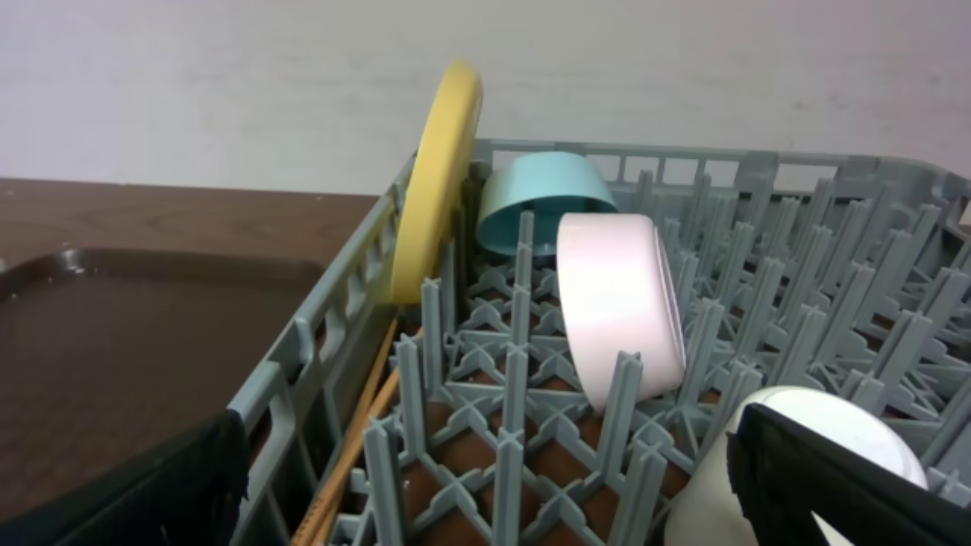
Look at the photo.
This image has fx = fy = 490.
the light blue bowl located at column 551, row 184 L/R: right
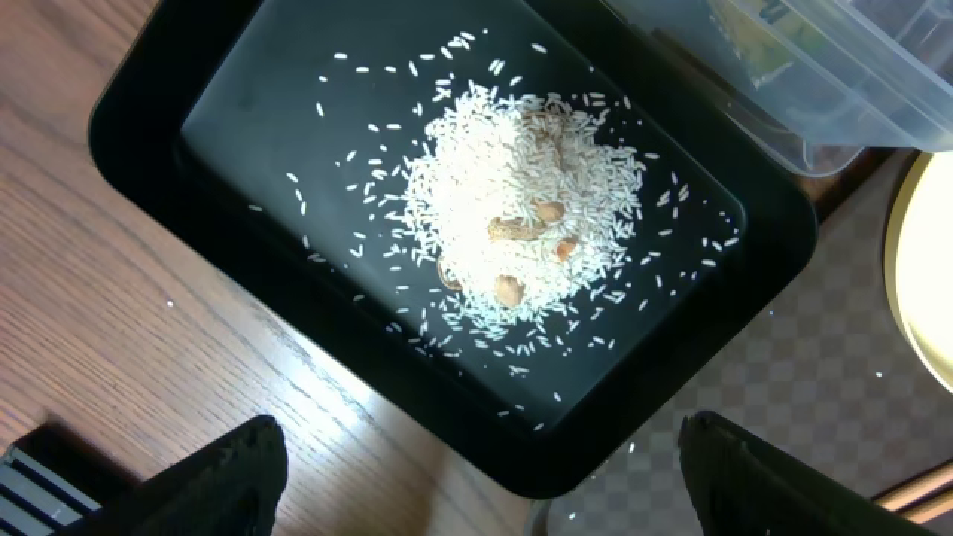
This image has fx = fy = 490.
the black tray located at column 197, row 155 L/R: left
